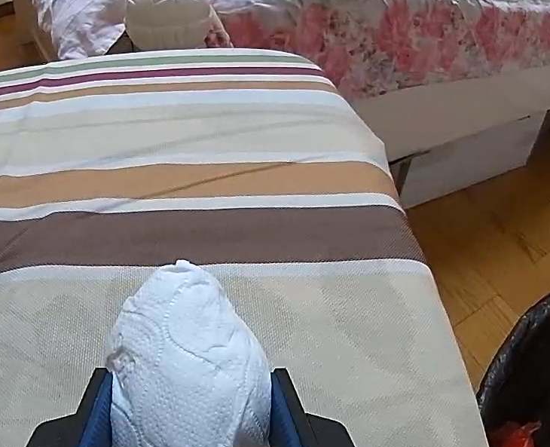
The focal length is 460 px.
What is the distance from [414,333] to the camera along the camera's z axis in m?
0.152

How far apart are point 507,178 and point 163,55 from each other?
1302mm

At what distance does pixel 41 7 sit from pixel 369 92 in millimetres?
516

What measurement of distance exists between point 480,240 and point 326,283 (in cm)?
107.3

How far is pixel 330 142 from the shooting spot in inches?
9.00

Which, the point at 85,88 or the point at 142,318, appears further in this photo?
the point at 85,88

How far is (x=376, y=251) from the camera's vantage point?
0.581 feet

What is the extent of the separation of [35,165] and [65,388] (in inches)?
4.69

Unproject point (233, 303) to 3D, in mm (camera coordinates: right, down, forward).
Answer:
(-13, 26, 152)

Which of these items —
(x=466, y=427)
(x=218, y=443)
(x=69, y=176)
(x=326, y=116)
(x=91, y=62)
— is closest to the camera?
(x=218, y=443)

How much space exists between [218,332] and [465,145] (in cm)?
112.4

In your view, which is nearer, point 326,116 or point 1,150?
point 1,150

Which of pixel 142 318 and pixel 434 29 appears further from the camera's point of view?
pixel 434 29

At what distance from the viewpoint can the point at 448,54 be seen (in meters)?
0.770

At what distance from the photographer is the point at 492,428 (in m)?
0.291

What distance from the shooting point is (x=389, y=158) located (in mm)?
888

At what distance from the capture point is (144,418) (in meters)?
0.093

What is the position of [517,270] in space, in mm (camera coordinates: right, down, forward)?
(614, 102, 1047)

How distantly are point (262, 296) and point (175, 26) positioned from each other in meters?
0.362

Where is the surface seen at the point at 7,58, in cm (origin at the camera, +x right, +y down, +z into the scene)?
(-114.5, -77.2, 172.9)

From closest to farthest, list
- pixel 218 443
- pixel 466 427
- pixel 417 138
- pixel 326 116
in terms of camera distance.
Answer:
1. pixel 218 443
2. pixel 466 427
3. pixel 326 116
4. pixel 417 138

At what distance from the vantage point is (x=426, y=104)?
2.724ft

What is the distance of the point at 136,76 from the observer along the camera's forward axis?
10.53 inches
